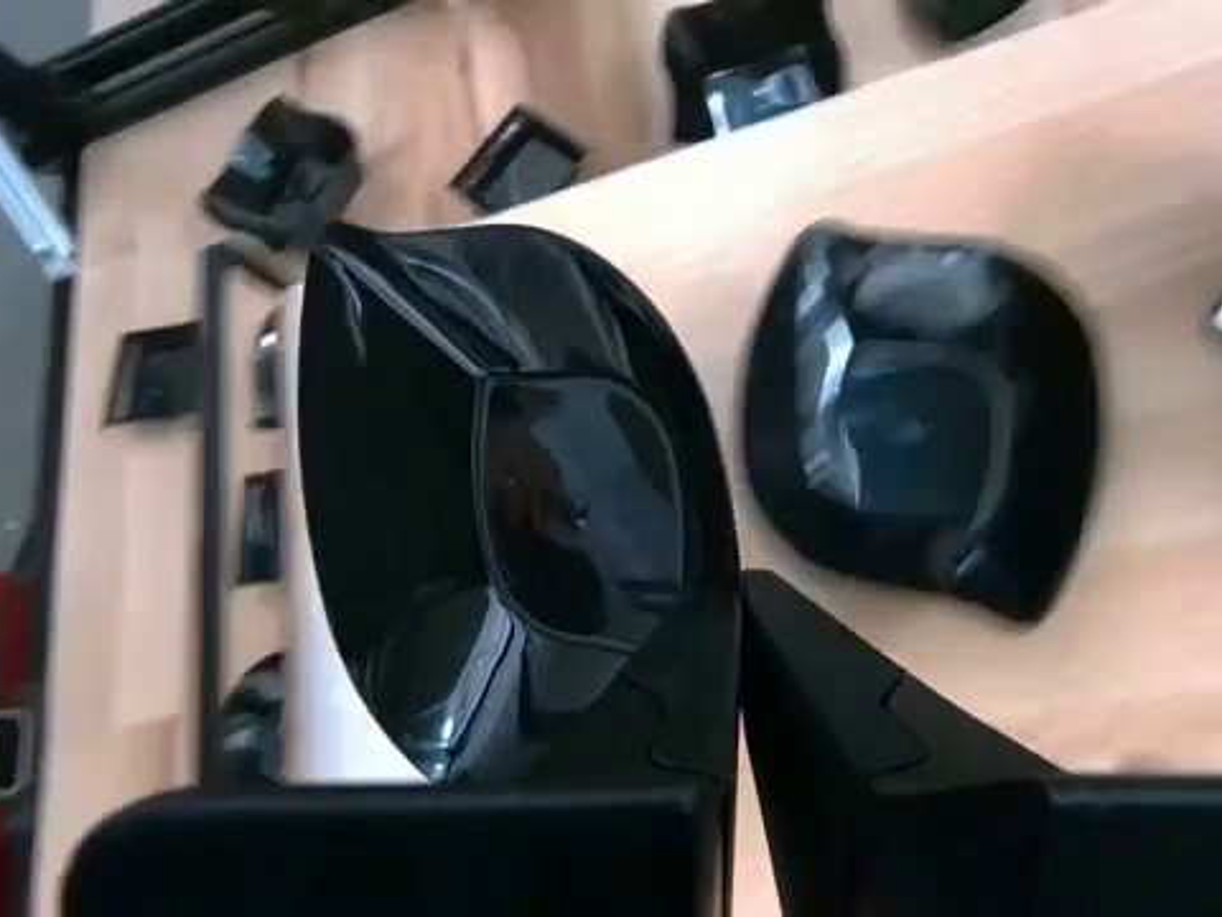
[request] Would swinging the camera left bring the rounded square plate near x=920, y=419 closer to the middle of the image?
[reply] no
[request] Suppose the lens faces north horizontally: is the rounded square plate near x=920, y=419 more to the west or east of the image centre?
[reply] east
